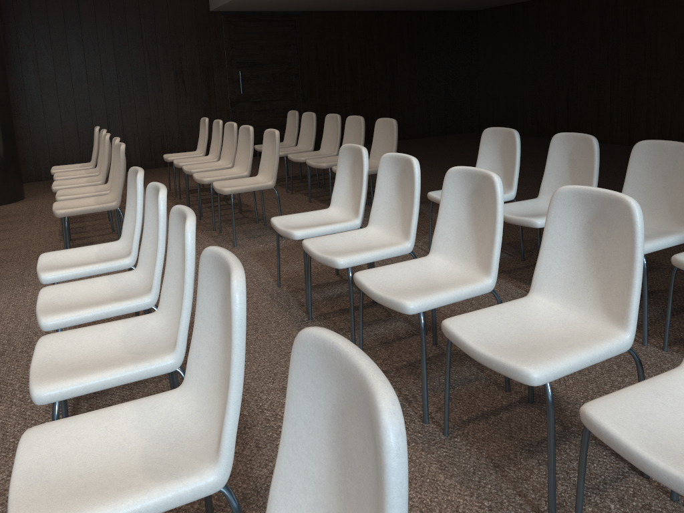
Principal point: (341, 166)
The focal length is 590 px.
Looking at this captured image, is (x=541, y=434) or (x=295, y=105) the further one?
(x=295, y=105)

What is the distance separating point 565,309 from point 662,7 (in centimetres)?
779

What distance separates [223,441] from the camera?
1294 mm

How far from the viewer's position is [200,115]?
9.63 metres

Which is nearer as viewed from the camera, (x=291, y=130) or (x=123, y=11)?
(x=291, y=130)

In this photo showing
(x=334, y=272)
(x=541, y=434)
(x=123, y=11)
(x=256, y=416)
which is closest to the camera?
(x=541, y=434)

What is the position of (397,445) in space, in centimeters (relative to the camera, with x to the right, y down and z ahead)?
(7, 36, 76)

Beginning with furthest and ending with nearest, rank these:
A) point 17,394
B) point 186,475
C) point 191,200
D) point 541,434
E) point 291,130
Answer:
point 291,130 → point 191,200 → point 17,394 → point 541,434 → point 186,475

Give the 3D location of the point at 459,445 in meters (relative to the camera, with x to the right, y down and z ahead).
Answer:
(0.42, 1.00, 2.09)

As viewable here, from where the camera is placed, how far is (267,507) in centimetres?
112

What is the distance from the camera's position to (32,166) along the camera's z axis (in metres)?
8.64

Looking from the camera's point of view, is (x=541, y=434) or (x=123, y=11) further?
(x=123, y=11)

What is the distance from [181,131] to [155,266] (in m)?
7.44

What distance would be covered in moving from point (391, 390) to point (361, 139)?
514 cm

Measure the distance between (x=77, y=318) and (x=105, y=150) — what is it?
11.2ft

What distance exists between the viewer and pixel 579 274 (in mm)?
2061

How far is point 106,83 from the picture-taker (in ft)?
29.4

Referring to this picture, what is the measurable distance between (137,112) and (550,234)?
322 inches

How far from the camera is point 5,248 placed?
199 inches

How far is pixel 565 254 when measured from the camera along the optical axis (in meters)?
2.11

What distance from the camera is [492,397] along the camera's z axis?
237 cm

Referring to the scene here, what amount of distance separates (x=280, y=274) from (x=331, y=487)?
3050 millimetres

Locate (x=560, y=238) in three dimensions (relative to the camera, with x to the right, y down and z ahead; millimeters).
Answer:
(792, 261, 2121)
